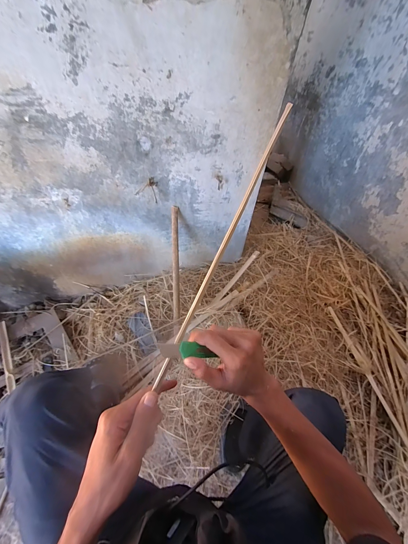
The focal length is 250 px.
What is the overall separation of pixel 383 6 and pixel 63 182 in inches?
60.12

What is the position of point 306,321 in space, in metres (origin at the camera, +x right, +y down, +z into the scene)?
(0.442, 0.212, 1.061)

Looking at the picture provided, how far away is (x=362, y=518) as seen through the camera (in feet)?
1.065

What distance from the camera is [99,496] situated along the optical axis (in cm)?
26.0

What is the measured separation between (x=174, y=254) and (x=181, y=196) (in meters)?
0.216

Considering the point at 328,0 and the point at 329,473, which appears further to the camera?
the point at 328,0

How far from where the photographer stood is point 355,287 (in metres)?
1.128

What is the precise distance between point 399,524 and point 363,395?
1.087ft

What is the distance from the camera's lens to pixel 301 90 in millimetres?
1609

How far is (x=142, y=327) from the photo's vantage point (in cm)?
101.7

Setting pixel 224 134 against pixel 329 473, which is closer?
pixel 329 473

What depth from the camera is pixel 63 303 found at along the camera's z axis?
1.108 metres

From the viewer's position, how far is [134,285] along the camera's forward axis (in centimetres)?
117.6

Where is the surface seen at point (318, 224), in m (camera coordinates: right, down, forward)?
(0.725, -0.300, 1.557)

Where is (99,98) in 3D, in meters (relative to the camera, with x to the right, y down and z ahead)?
(-0.264, -0.438, 0.619)

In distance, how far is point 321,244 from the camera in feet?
4.558

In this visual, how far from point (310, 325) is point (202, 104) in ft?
2.977

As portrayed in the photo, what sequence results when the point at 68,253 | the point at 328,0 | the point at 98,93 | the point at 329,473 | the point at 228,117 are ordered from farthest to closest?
the point at 328,0
the point at 68,253
the point at 228,117
the point at 98,93
the point at 329,473

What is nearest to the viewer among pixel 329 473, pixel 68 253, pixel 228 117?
pixel 329 473

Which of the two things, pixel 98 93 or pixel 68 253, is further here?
pixel 68 253

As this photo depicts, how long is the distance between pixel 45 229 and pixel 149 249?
381 millimetres

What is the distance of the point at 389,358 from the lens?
93.0 cm

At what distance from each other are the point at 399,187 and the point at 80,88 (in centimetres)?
129.9
